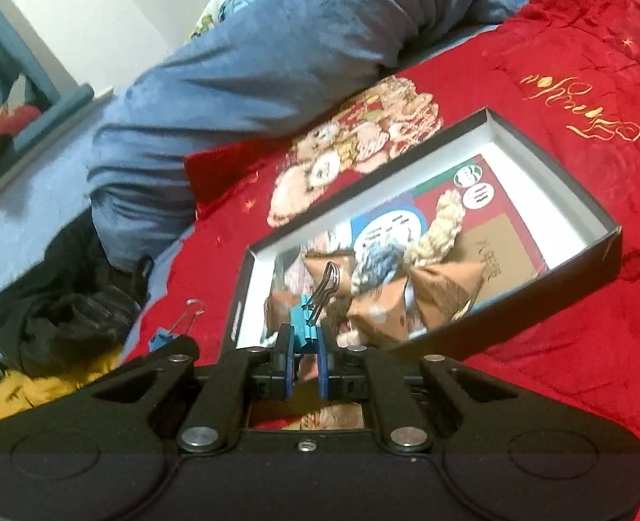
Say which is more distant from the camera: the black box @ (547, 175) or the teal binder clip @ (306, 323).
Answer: the black box
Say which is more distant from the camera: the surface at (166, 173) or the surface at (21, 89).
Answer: the surface at (21, 89)
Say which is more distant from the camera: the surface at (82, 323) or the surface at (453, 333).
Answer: the surface at (82, 323)
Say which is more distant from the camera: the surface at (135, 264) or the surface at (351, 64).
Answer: the surface at (135, 264)
